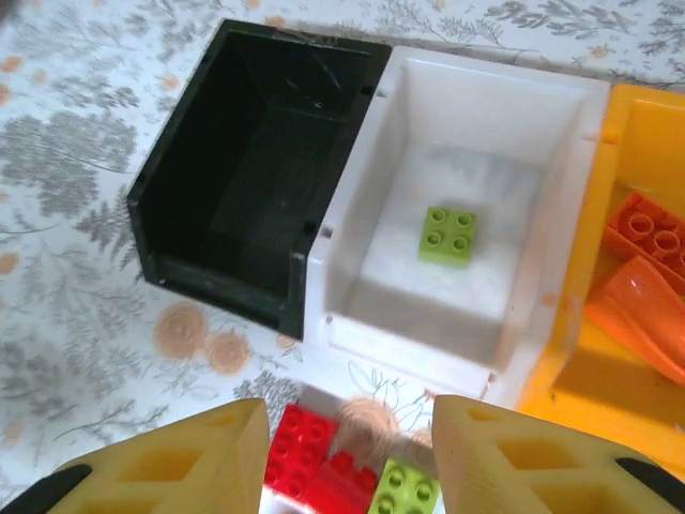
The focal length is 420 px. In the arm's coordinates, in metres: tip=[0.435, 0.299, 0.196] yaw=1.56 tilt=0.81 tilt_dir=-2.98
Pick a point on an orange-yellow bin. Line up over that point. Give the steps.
Orange-yellow bin: pixel (584, 375)
Spot straight below the gripper: (398, 412)
Offset right in the picture ≈ 0.111 m
Offset up in the picture ≈ 0.018 m
Picture right, in the arm's axes = (cos(yaw), sin(yaw)) = (cos(1.56), sin(1.56)) = (0.011, 1.000)
Picture up, in the arm's axes = (-sin(yaw), cos(yaw)) = (-1.000, 0.011)
Move = offset right × picture right + offset up × picture up = 0.111 × (0.011, 1.000) + 0.018 × (-1.000, 0.011) = (-0.017, 0.111) m
New position = tip + move = (0.435, 0.299) + (-0.017, 0.111) = (0.418, 0.410) m
Length of the move = √((-0.017)² + 0.111²) = 0.112 m
Lined up before moving (within 0.02 m)? 0.112 ≥ 0.02, so no
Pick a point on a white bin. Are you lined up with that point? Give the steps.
White bin: pixel (359, 236)
Spot straight below the gripper: (398, 412)
Offset right in the picture ≈ -0.016 m
Offset up in the picture ≈ 0.102 m
Picture right, in the arm's axes = (cos(yaw), sin(yaw)) = (cos(1.56), sin(1.56)) = (0.011, 1.000)
Picture up, in the arm's axes = (-sin(yaw), cos(yaw)) = (-1.000, 0.011)
Move = offset right × picture right + offset up × picture up = -0.016 × (0.011, 1.000) + 0.102 × (-1.000, 0.011) = (-0.102, -0.015) m
New position = tip + move = (0.435, 0.299) + (-0.102, -0.015) = (0.333, 0.284) m
Length of the move = √((-0.102)² + (-0.015)²) = 0.103 m
Lined up (within 0.02 m)? 0.103 ≥ 0.02, so no
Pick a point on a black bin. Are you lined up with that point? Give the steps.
Black bin: pixel (257, 203)
Spot straight below the gripper: (398, 412)
Offset right in the picture ≈ -0.098 m
Offset up in the picture ≈ 0.149 m
Picture right, in the arm's axes = (cos(yaw), sin(yaw)) = (cos(1.56), sin(1.56)) = (0.011, 1.000)
Picture up, in the arm's axes = (-sin(yaw), cos(yaw)) = (-1.000, 0.011)
Move = offset right × picture right + offset up × picture up = -0.098 × (0.011, 1.000) + 0.149 × (-1.000, 0.011) = (-0.150, -0.096) m
New position = tip + move = (0.435, 0.299) + (-0.150, -0.096) = (0.285, 0.203) m
Length of the move = √((-0.150)² + (-0.096)²) = 0.178 m
Lined up (within 0.02 m)? 0.178 ≥ 0.02, so no
